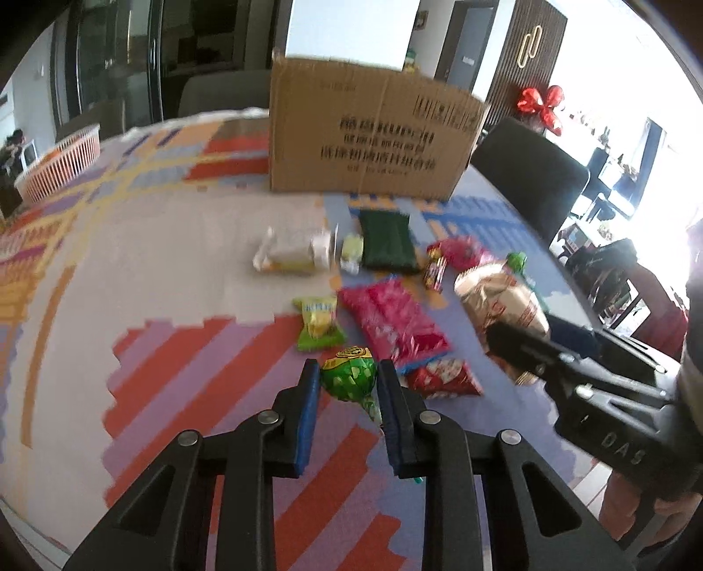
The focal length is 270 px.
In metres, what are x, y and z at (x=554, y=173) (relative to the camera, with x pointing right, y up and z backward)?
(0.574, 0.348, -0.526)

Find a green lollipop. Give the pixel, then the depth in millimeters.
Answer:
(349, 380), 114 millimeters

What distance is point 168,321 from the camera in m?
0.166

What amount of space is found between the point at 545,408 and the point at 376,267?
19.0cm

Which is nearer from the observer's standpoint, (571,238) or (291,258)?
(291,258)

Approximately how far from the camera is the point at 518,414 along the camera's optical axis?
160mm

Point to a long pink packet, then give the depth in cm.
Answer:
(391,321), 17.2 cm

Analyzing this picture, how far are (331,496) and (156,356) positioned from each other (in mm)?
143

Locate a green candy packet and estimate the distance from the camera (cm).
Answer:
(319, 323), 17.0 cm

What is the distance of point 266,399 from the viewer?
0.488 ft

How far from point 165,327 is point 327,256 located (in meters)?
0.133

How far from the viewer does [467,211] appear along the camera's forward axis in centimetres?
32.9

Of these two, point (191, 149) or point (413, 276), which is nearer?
point (413, 276)

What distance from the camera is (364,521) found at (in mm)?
111

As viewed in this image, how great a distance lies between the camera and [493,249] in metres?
0.284

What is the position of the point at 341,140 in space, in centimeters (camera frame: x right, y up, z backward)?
(-0.7, 15.8, -23.8)

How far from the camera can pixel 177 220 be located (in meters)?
0.234

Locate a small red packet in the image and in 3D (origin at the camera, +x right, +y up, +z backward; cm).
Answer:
(444, 378), at (5.9, -4.9, -15.4)

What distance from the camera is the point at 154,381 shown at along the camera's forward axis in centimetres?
13.8

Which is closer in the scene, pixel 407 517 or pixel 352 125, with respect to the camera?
pixel 407 517

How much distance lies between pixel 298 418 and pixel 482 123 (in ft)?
1.082
